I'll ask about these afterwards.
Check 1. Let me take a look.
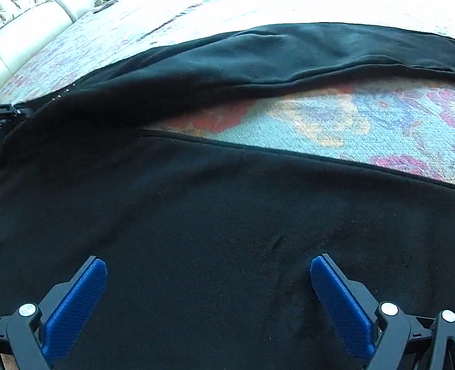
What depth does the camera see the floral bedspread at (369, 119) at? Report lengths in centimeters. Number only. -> 16.3
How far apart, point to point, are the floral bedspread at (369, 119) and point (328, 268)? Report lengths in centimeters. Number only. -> 12.8
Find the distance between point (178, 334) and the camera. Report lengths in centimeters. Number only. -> 10.5
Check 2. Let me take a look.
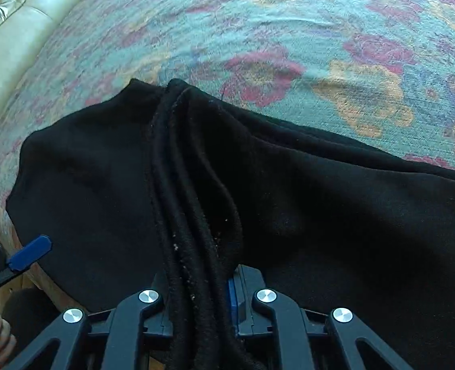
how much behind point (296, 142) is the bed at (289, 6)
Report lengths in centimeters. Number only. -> 6.1
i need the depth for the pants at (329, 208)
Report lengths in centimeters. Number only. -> 13.7
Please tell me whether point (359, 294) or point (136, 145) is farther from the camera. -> point (136, 145)
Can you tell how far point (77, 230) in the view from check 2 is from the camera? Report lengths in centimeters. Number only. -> 22.1
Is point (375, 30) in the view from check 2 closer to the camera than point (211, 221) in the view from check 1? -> no
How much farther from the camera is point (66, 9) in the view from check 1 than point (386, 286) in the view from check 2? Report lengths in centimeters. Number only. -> 92.9
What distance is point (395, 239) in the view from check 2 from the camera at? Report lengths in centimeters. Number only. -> 11.2
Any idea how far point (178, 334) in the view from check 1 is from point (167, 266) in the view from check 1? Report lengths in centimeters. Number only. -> 3.8
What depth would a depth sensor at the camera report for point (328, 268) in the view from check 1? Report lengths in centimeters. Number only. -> 9.4
